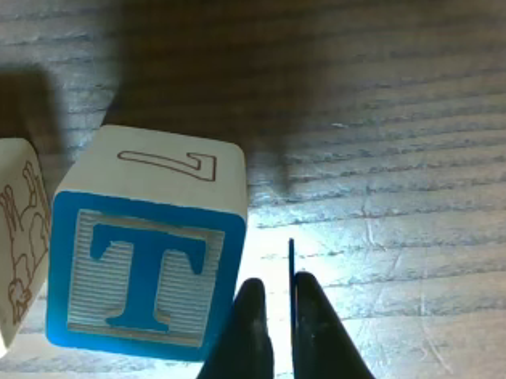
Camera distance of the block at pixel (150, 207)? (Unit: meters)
approx. 0.082 m
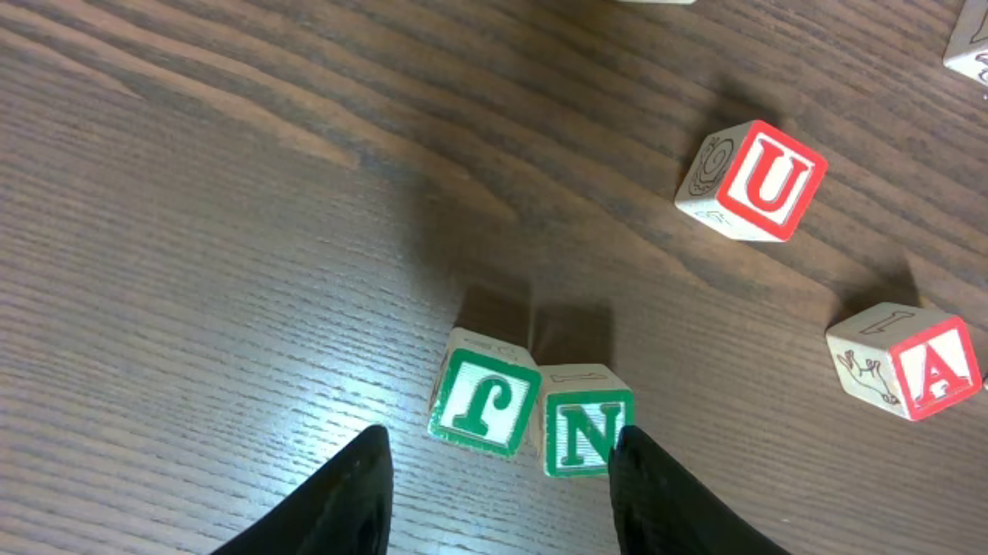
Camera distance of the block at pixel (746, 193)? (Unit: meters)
approx. 0.160 m
